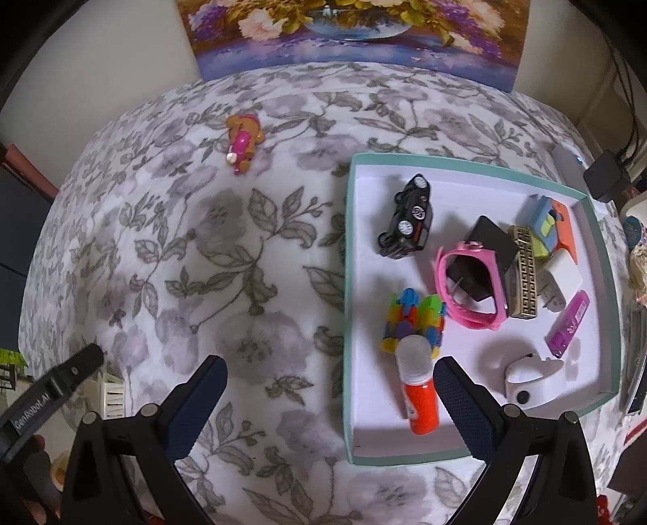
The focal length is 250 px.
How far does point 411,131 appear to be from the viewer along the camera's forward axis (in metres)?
0.228

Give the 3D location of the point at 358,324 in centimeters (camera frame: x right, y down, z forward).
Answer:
(2.2, 2.9, 17.7)

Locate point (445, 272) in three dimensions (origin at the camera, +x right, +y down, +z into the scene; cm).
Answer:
(8.9, -0.9, 17.3)

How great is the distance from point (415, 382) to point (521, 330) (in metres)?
0.122

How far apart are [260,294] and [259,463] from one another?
14.0cm

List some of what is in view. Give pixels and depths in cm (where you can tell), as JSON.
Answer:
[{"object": "black toy car", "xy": [406, 224], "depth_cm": 15.9}, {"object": "coloured block toy", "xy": [414, 320], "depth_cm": 14.0}, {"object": "teal-rimmed white tray", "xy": [348, 282], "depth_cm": 15.9}, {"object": "flower painting", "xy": [356, 36]}, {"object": "pink watch", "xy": [471, 284], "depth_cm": 15.8}, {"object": "black charger", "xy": [609, 177]}]

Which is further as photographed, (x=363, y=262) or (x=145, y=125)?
(x=145, y=125)

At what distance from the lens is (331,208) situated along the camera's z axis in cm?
20.9

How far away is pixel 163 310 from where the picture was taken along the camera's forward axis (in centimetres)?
19.9

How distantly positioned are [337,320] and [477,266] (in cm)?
10.8

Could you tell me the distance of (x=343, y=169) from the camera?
22.0cm

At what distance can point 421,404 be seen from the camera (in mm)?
127

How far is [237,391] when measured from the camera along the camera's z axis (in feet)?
0.569

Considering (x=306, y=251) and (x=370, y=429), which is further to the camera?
(x=306, y=251)

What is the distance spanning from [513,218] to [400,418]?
209 mm

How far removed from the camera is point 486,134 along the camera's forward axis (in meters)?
0.222

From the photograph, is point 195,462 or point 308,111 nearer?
point 195,462

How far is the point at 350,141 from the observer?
0.229 m
